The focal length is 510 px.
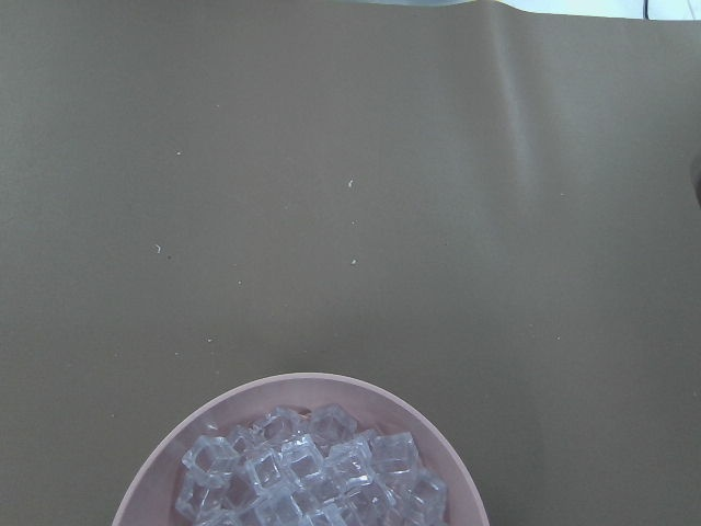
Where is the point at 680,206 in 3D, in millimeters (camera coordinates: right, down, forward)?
(303, -54, 466)

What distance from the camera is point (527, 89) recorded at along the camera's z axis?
491 millimetres

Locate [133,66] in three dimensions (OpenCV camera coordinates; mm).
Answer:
(-193, -177, 451)

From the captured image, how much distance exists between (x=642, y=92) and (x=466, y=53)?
18.2 centimetres

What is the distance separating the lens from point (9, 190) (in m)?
0.401

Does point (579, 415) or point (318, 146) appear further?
point (318, 146)

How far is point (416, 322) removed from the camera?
15.85 inches

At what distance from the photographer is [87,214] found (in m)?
0.402

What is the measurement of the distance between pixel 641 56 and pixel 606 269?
0.811 feet

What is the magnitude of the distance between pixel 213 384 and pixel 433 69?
1.137 feet

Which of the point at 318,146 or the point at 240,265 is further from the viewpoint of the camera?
the point at 318,146

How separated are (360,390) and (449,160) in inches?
9.64

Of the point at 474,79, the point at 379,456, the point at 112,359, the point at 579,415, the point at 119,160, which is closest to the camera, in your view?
the point at 379,456

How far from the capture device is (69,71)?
0.442 m

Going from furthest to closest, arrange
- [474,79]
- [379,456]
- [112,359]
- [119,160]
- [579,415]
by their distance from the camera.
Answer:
1. [474,79]
2. [119,160]
3. [579,415]
4. [112,359]
5. [379,456]

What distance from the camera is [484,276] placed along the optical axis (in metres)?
0.422

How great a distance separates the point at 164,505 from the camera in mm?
294

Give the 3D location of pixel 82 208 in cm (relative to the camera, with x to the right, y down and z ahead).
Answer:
(-21.2, -4.5, 40.2)

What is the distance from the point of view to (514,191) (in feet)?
1.482

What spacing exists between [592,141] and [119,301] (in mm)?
436

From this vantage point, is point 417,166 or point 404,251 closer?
point 404,251

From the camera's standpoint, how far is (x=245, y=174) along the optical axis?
1.404ft

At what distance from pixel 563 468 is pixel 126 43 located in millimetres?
509
